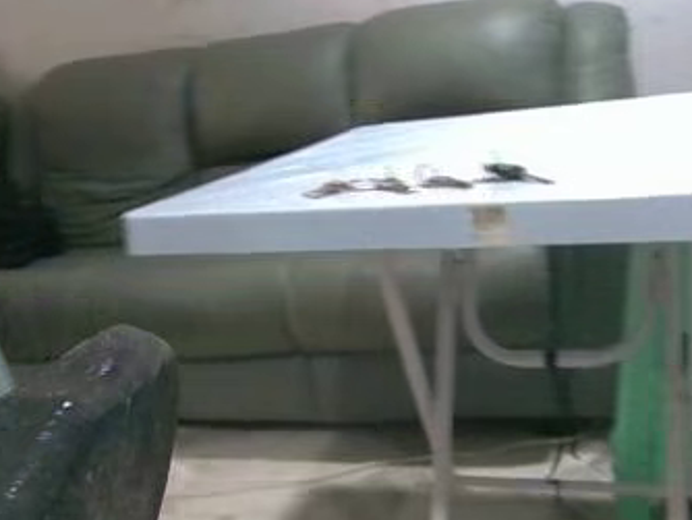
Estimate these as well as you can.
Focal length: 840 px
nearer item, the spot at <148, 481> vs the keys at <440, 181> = spot at <148, 481>
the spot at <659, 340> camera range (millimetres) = 1312
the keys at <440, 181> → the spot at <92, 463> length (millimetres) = 805
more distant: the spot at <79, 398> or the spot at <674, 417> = spot at <674, 417>
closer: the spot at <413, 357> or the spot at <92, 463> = spot at <92, 463>
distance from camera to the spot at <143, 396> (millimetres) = 87
